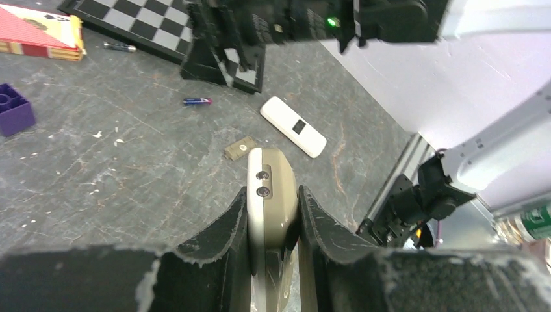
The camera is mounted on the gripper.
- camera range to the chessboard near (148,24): 456 millimeters
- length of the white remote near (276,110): 134 millimeters
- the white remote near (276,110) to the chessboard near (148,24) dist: 253 millimeters
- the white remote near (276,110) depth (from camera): 509 millimeters
